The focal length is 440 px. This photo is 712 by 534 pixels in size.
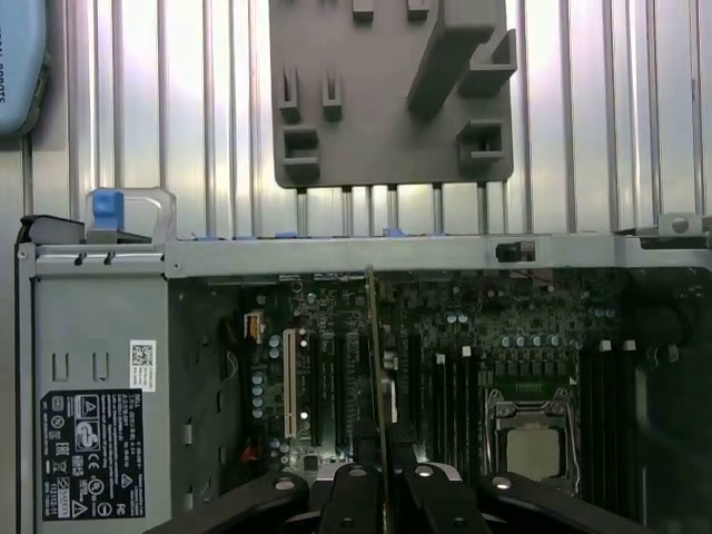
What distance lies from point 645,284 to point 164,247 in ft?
1.157

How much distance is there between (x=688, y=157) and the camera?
390mm

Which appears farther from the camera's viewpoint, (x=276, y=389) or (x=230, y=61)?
(x=230, y=61)

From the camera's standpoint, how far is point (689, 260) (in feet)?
0.771

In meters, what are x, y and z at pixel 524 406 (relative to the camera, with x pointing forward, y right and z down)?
(0.363, 0.140, 0.111)

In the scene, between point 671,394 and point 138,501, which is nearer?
point 138,501

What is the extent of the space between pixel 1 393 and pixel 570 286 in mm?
488

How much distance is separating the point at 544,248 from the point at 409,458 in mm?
135

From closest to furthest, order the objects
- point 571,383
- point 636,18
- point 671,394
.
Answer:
point 671,394 → point 571,383 → point 636,18

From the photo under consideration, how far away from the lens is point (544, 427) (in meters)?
0.362

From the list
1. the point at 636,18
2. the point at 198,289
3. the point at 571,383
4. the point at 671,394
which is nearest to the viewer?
the point at 198,289

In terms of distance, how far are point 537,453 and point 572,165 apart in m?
0.250

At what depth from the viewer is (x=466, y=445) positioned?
1.194 feet

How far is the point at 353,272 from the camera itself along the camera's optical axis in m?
0.223

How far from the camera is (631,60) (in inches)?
15.43

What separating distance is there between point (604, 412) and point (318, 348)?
24.6 cm

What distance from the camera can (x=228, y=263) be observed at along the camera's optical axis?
0.213 metres

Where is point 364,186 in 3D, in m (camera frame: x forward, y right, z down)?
(0.384, 0.007, -0.075)

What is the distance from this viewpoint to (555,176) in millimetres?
388

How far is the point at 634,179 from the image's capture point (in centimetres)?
38.9

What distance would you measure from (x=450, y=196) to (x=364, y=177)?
0.253 feet

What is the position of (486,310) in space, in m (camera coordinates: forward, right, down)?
(0.368, 0.109, 0.032)
